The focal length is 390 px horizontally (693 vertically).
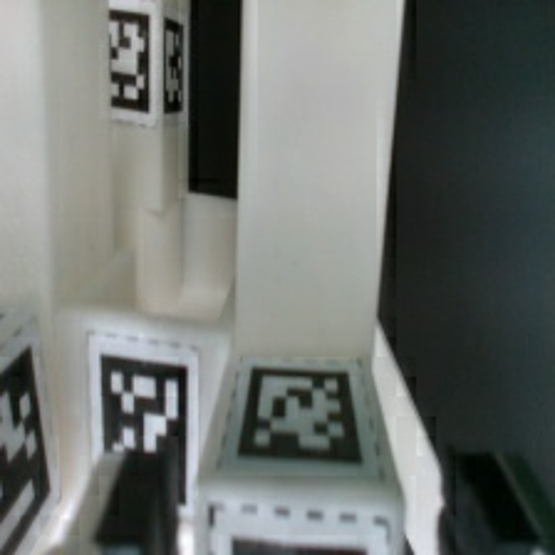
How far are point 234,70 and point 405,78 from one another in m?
0.076

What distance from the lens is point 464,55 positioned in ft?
0.559

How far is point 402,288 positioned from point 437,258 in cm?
1.7

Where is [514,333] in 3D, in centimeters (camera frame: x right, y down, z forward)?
(11.0, 1.6, 18.6)

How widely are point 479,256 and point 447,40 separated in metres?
0.057

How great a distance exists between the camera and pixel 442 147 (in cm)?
17.6

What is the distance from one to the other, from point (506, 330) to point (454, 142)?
58mm

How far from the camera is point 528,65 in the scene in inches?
6.70

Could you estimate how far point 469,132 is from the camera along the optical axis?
175 mm

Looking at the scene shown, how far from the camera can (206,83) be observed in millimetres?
177

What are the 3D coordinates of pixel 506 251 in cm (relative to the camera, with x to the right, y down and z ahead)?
(10.4, -0.6, 18.1)

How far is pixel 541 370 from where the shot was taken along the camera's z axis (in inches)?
7.42

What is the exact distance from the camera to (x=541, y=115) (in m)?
0.173

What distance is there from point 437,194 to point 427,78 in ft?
0.097

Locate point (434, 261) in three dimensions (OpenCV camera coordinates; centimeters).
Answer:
(7.2, -0.3, 18.3)

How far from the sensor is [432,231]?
182 millimetres

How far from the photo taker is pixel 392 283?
18.6cm

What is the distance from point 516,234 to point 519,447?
0.062 meters
